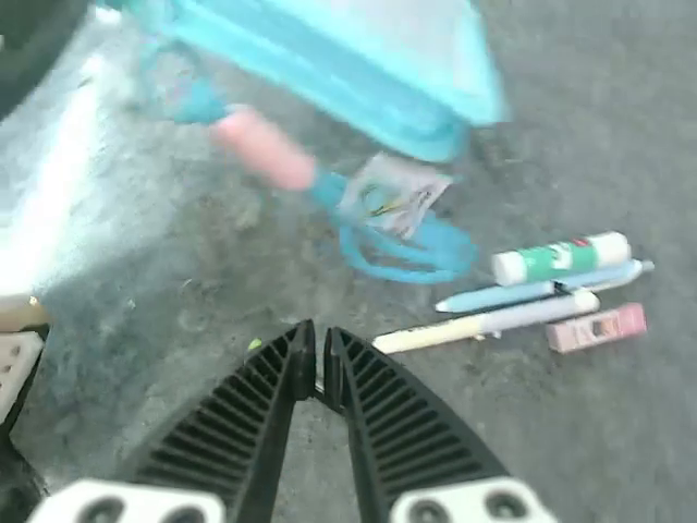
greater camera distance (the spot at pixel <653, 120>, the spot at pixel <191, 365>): spot at pixel <653, 120>
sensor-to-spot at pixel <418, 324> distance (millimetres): 298
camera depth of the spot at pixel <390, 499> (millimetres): 79
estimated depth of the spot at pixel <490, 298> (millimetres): 302
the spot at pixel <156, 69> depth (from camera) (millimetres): 285
